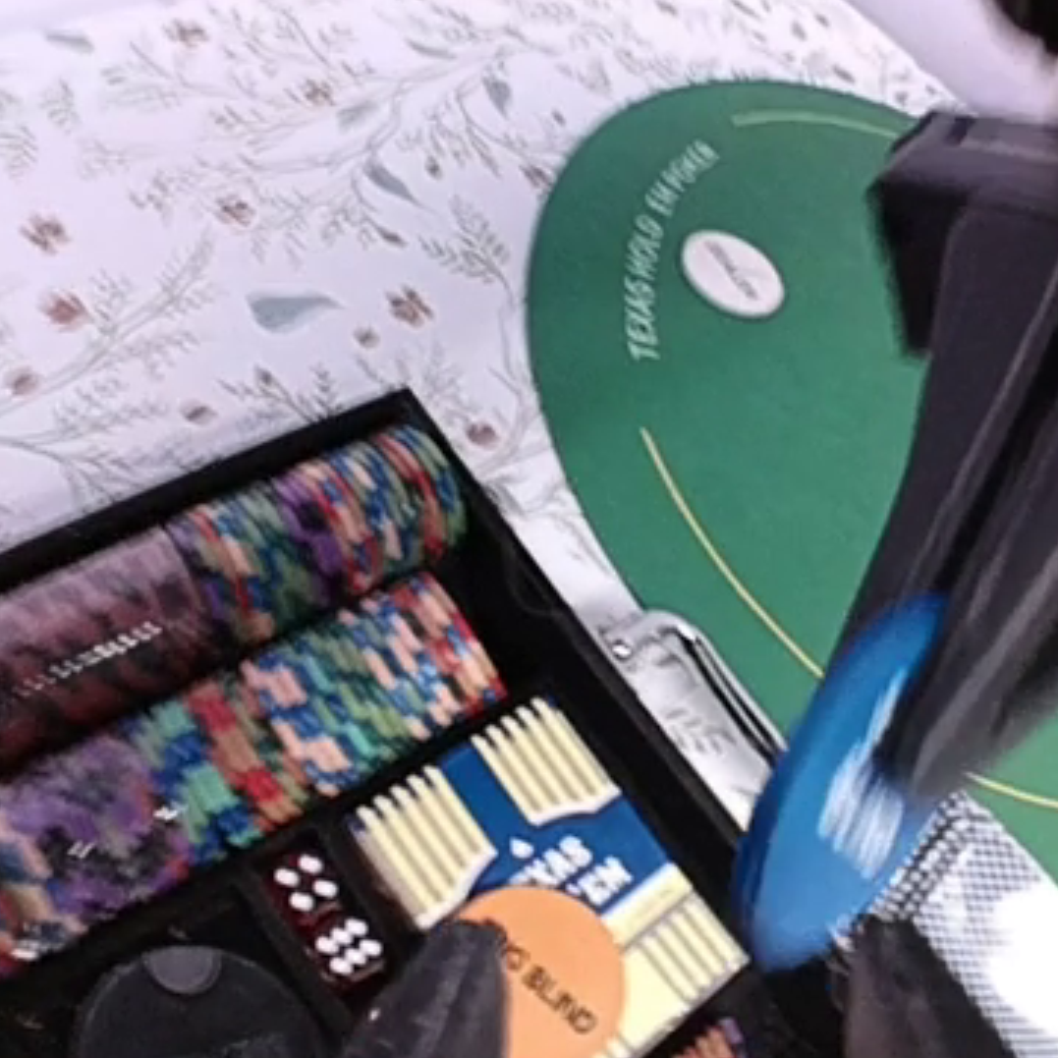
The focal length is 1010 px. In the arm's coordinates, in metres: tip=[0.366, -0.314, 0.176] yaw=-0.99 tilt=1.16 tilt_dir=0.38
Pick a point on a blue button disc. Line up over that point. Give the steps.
Blue button disc: pixel (838, 797)
Where the gripper would land: (399, 1051)
Offset right in the picture ≈ 0.018 m
Offset up in the picture ≈ 0.019 m
Picture right, in the arm's axes = (cos(yaw), sin(yaw)) = (cos(-0.99), sin(-0.99)) = (0.549, -0.836)
Picture up, in the arm's axes = (-sin(yaw), cos(yaw)) = (0.836, 0.549)
Move = offset right × picture right + offset up × picture up = 0.018 × (0.549, -0.836) + 0.019 × (0.836, 0.549) = (0.026, -0.005) m
Goal = tip + move = (0.366, -0.314) + (0.026, -0.005) = (0.392, -0.319) m
Distance to move = √(0.026² + (-0.005)²) = 0.026 m
Lined up before moving (within 0.02 m)? 0.026 ≥ 0.02, so no
